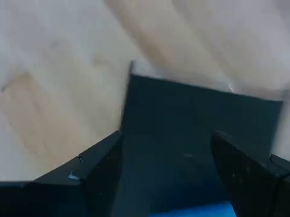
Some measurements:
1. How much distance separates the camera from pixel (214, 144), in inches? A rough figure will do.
4 in
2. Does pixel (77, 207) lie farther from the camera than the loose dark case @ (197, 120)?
No
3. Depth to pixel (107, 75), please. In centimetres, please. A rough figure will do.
17 cm
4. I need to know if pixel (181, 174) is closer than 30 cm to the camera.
Yes
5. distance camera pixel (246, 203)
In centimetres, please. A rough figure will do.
8 cm
